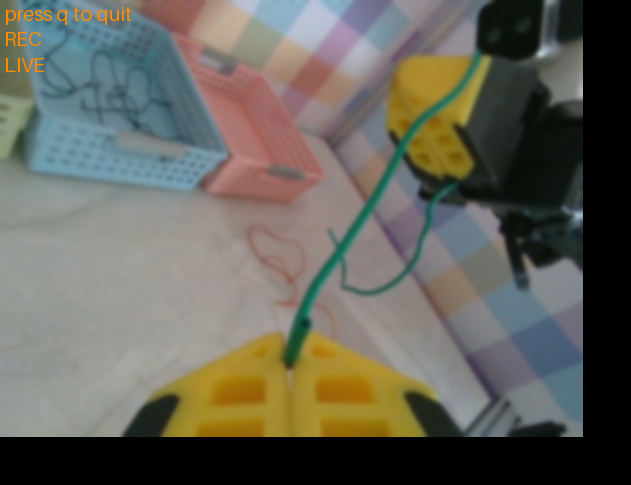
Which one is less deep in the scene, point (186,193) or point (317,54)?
Point (186,193)
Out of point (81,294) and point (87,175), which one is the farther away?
Point (87,175)
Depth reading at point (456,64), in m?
Approx. 0.160 m
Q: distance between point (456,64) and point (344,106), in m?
Approx. 0.840 m
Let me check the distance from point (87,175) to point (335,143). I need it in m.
Approx. 0.755 m
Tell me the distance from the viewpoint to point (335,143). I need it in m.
Approx. 1.030 m
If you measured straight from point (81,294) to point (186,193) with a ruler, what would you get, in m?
Approx. 0.205 m
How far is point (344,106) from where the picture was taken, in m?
Approx. 0.961 m
